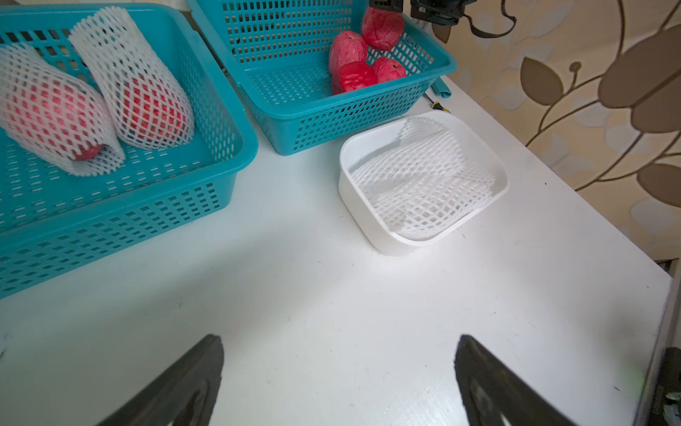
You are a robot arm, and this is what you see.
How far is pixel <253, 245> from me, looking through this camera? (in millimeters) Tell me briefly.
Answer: That's 280 mm.
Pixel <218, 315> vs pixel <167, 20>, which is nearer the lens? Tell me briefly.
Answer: That would be pixel <218, 315>.
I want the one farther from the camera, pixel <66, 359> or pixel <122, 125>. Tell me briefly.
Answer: Pixel <122, 125> is deeper.
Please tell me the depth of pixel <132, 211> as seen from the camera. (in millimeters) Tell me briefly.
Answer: It's about 196 mm away.
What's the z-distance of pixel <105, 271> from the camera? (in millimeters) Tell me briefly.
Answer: Estimated at 235 mm.
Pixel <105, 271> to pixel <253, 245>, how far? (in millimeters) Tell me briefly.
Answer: Best guess: 140 mm.
